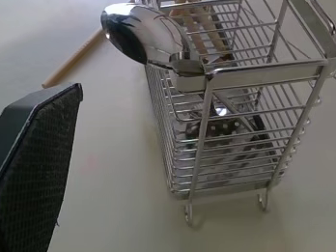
i need the depth for the metal spoon seen at x=145, y=35
(in cm) Tell me briefly.
=> Estimated at 17.2 cm.
With the gripper opened to 3.7 cm, will the metal spoon seen at x=145, y=35 fit between the fingers? (yes/no)
=> yes
